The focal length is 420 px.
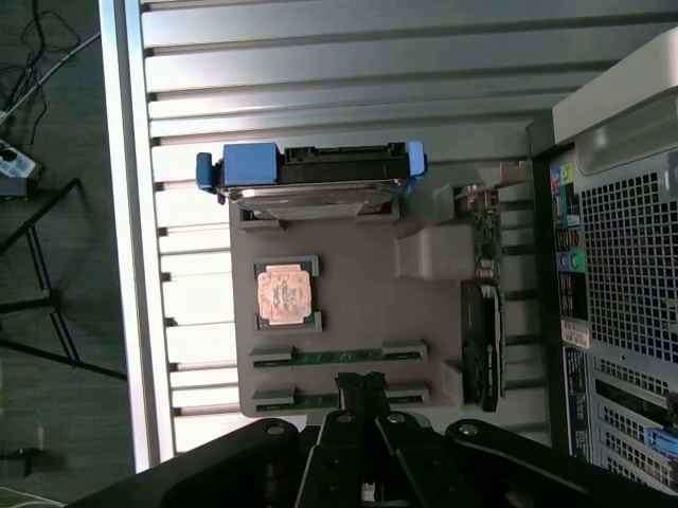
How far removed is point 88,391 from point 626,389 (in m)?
1.32

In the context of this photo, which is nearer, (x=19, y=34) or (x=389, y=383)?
(x=389, y=383)

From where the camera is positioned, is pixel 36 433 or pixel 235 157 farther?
pixel 36 433

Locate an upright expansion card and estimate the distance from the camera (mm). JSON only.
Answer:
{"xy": [487, 338], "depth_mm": 287}

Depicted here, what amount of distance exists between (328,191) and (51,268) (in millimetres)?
1269

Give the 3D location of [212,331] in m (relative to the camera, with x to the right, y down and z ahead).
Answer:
(-0.110, 0.064, 0.365)

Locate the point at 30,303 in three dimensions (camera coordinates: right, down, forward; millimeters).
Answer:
(-828, 118, 1110)

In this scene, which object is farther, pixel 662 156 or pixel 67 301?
pixel 67 301

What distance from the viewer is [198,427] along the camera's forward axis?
36.6 centimetres

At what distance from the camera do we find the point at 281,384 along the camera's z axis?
0.36m

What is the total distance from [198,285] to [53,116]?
115.9 cm

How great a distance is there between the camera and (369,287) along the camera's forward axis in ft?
1.17

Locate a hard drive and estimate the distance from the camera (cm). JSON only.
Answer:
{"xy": [313, 180], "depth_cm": 21.2}

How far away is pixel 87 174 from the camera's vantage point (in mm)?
1181

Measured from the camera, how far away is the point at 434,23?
14.46 inches

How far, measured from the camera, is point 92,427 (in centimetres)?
119.4

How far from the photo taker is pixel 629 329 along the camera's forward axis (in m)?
0.27

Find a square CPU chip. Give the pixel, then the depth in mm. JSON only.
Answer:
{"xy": [286, 293], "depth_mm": 344}

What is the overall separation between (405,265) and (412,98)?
0.15 m

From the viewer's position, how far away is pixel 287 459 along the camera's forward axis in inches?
3.83
